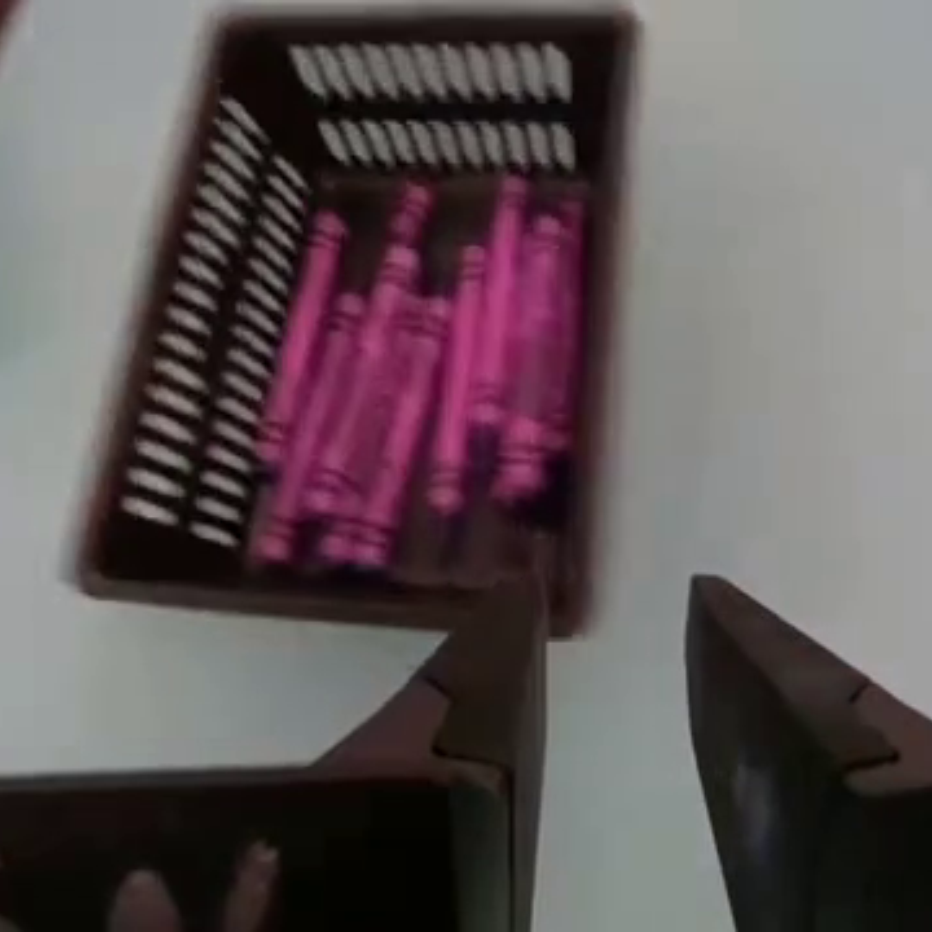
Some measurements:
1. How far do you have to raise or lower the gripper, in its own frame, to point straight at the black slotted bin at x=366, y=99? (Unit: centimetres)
7.2 cm up
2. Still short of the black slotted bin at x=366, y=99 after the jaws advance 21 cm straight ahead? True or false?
false
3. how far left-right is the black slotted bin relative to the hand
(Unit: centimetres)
6.1 cm left
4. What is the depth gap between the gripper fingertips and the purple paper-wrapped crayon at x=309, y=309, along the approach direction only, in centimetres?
14.7 cm
